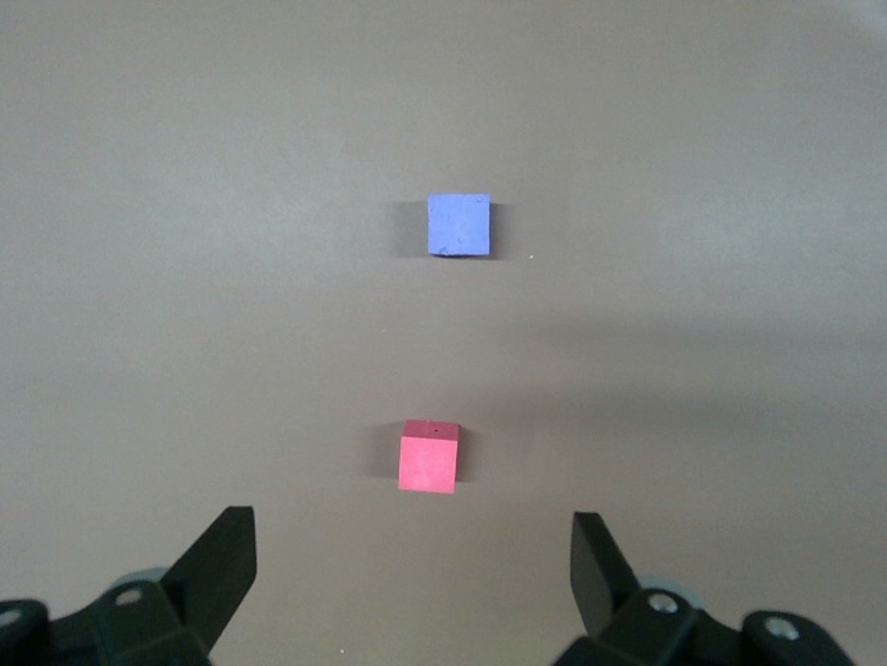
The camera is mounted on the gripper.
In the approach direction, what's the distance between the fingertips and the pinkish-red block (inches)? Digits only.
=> 15.6
